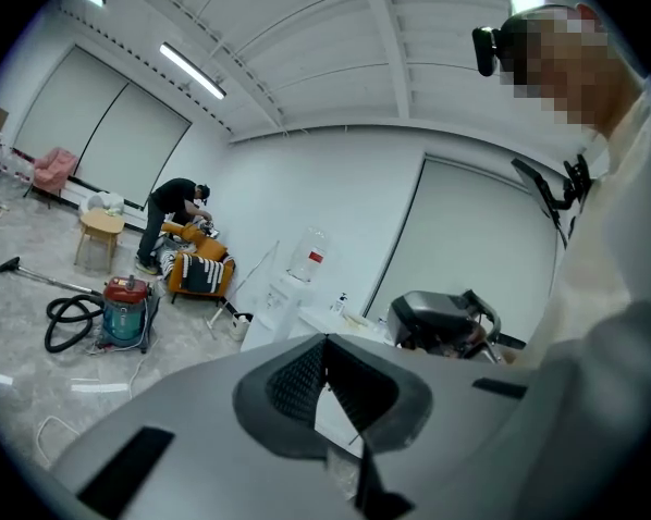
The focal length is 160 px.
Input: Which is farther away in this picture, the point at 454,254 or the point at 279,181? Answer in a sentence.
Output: The point at 279,181 is further away.
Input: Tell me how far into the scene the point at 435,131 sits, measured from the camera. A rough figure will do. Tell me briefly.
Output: Roughly 1.3 m from the viewpoint.
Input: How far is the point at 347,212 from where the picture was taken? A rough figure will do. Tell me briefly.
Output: About 1.5 m from the camera.
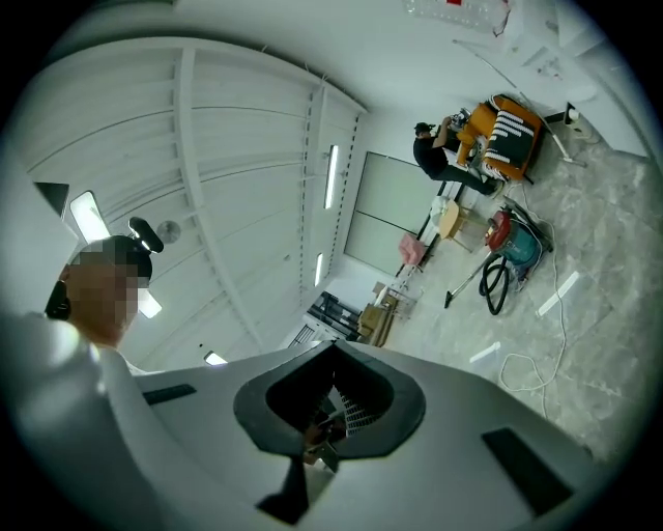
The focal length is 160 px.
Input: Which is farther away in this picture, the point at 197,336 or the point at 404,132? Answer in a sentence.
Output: The point at 404,132 is further away.
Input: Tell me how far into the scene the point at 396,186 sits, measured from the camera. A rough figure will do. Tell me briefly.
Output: Roughly 3.7 m from the viewpoint.
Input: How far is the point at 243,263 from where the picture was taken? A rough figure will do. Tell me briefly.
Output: About 2.2 m from the camera.
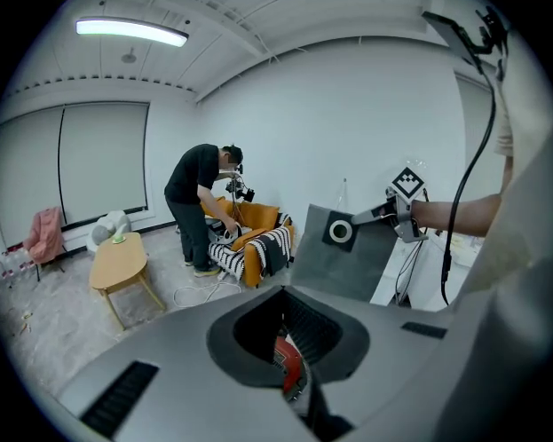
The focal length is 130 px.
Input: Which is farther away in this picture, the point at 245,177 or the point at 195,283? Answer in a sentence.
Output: The point at 245,177 is further away.
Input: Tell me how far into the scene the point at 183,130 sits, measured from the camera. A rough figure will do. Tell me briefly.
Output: Roughly 2.2 m from the viewpoint.
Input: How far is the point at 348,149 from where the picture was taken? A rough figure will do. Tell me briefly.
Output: About 1.1 m from the camera.
